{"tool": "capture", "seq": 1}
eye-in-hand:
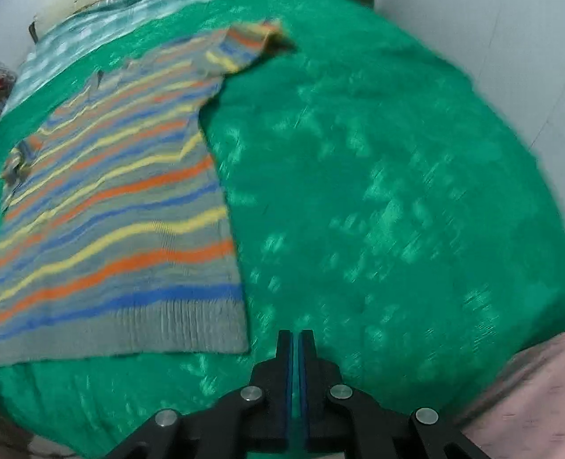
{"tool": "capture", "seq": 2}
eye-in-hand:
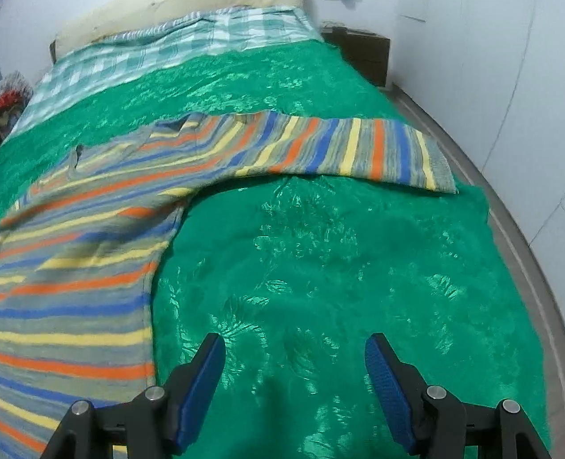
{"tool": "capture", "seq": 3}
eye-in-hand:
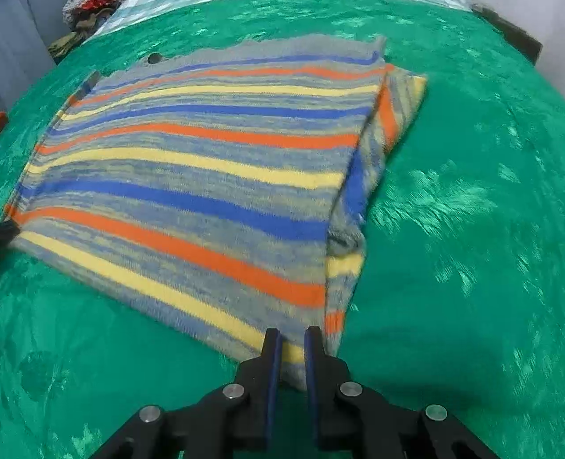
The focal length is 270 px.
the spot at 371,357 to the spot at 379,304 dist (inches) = 1
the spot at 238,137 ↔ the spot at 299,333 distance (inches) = 5
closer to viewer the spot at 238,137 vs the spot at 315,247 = spot at 315,247
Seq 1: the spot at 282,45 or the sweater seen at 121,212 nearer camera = sweater seen at 121,212
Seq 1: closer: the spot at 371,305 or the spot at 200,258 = spot at 371,305
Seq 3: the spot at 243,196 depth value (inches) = 5
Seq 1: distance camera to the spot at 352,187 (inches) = 7
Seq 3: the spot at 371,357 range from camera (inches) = 4
